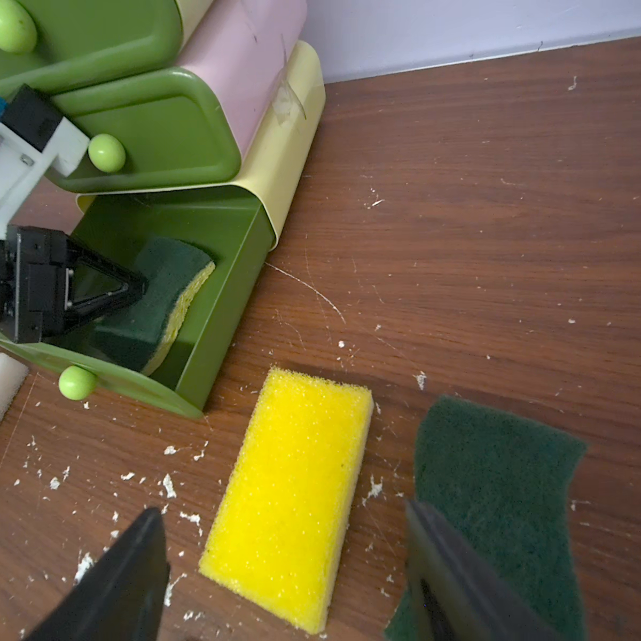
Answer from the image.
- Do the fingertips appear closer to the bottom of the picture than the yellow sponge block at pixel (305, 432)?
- Yes.
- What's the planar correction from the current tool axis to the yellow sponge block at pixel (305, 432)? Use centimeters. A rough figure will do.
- 2 centimeters to the right / 7 centimeters down.
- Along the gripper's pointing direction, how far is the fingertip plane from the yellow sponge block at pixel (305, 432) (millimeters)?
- 107 millimeters.
